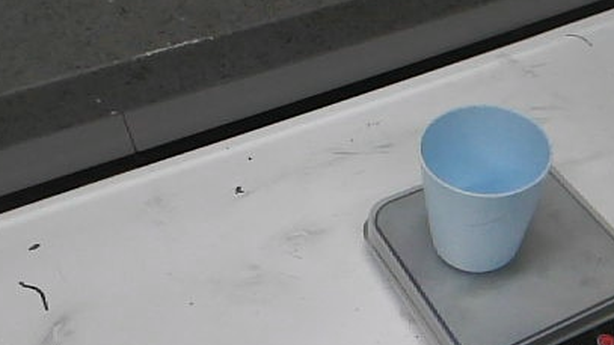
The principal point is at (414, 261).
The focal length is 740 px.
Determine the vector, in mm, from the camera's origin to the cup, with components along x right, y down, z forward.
(43, -65, 453)

